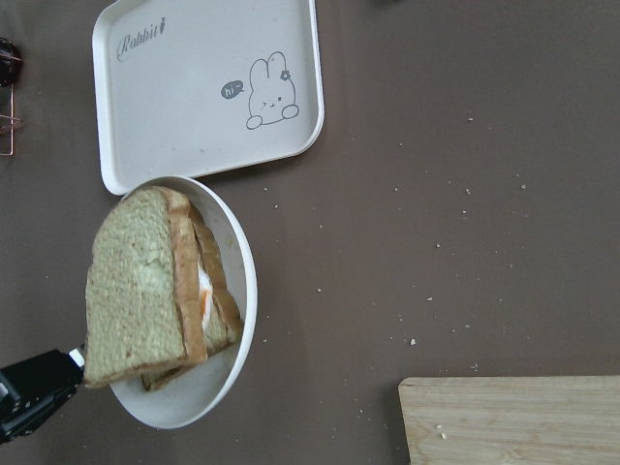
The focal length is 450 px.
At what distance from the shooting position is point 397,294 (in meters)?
0.348

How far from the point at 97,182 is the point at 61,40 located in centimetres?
21.1

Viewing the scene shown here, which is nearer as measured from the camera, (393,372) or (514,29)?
(514,29)

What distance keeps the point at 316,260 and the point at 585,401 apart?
21.5cm

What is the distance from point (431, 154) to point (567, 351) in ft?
0.524

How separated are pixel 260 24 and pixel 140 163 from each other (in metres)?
0.208

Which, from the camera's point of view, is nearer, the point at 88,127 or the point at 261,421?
the point at 261,421

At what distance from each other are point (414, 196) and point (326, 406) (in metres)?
0.193

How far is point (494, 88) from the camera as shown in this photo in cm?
30.8

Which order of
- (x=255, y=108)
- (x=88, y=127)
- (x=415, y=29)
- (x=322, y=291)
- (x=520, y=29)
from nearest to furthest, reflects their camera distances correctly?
(x=520, y=29) < (x=415, y=29) < (x=322, y=291) < (x=255, y=108) < (x=88, y=127)

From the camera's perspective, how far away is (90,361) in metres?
0.360

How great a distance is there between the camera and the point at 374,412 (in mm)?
360

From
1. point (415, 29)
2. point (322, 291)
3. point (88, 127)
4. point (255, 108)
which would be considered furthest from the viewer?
point (88, 127)

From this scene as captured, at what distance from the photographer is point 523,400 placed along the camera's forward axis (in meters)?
0.286

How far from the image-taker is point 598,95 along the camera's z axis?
27.5 centimetres

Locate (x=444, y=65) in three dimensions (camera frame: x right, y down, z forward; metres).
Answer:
(0.097, -0.121, 0.326)

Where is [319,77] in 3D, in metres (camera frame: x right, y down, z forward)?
(0.007, -0.126, 0.370)

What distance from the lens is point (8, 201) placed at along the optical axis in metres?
0.685

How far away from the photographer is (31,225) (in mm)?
648

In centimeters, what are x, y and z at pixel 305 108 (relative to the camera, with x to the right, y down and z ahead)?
(-0.5, -10.6, 38.9)

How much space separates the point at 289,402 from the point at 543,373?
21.5 centimetres

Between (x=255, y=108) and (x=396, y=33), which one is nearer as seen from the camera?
(x=396, y=33)

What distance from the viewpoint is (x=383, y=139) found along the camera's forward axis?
35.2 centimetres
